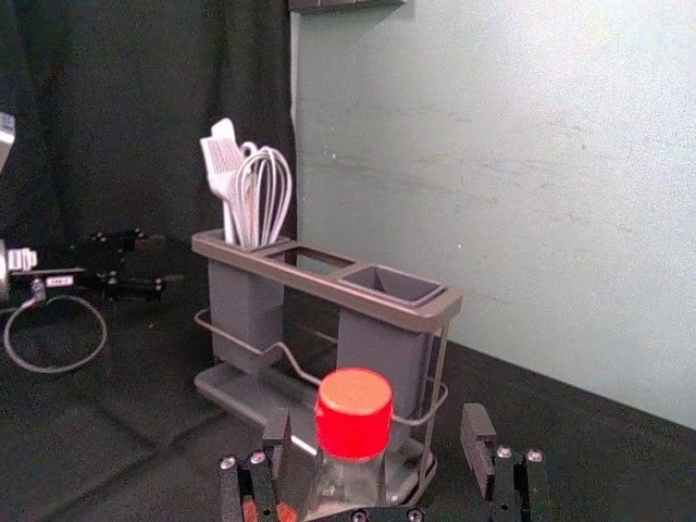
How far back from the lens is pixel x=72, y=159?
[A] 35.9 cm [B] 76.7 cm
B
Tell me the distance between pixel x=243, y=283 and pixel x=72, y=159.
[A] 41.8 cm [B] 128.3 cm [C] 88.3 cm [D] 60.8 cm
D
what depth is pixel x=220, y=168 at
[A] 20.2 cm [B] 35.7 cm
B
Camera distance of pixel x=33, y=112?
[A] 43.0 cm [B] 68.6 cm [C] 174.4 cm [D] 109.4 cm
B
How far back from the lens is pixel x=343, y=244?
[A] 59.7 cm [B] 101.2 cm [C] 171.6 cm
B
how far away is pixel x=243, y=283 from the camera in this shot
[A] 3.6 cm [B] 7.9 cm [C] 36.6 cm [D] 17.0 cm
C
